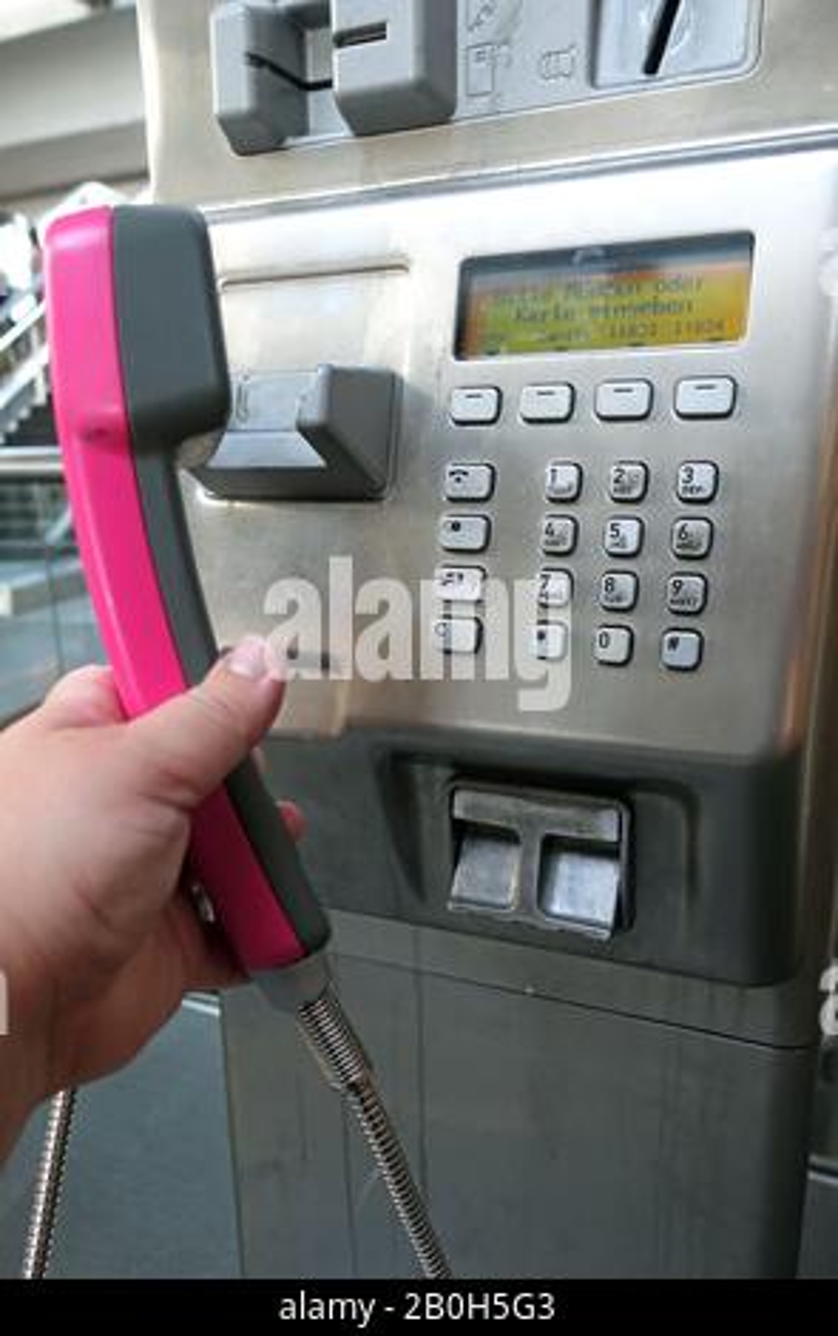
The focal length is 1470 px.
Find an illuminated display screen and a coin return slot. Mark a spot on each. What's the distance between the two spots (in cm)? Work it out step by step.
Illuminated display screen: pixel (606, 299), depth ≈ 49.1 cm
Coin return slot: pixel (541, 859), depth ≈ 52.6 cm
Offset across the image ≈ 19.2 cm
Depth offset = 52.6 − 49.1 = 3.5 cm
Distance = √(offset across the image² + depth offset²) = √(19.2² + 3.5²) = 19.5 cm
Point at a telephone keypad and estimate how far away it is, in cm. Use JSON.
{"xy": [578, 524], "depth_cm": 49.2}
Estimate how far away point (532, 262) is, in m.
0.500
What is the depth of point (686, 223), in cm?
47.5
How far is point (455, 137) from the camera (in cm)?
52.1
